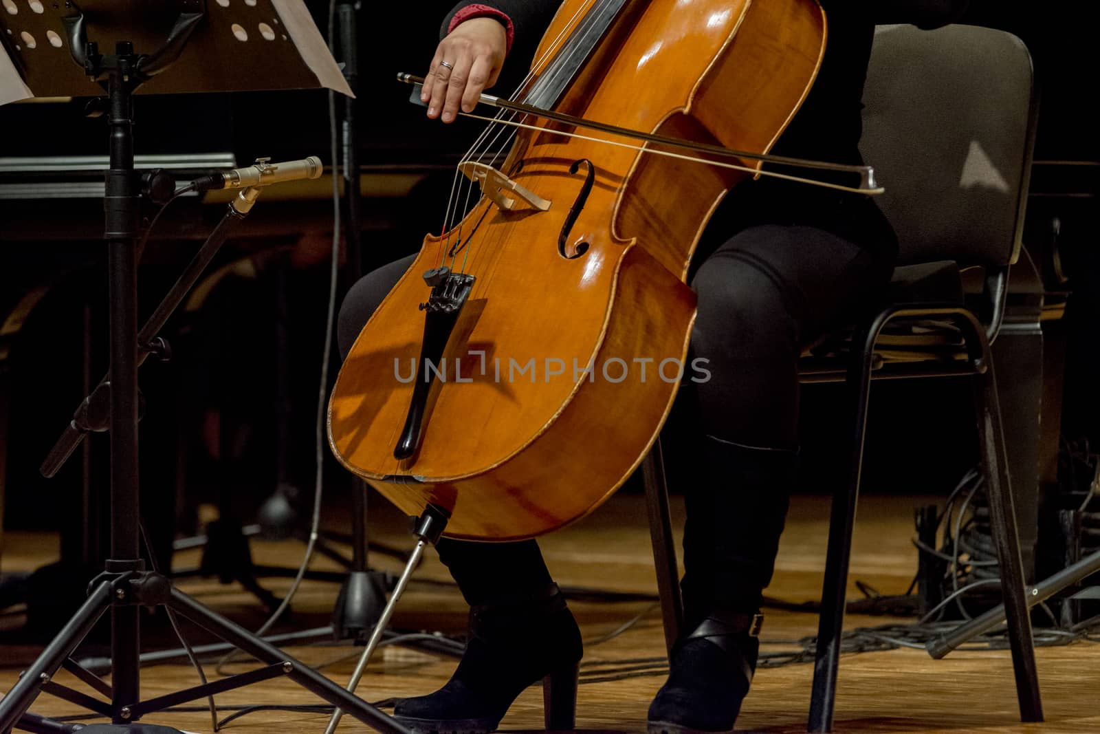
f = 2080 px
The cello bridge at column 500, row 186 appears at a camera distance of 2.41 m.
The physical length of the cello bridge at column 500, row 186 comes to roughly 0.11 m.
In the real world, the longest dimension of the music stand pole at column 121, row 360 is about 0.74 m.
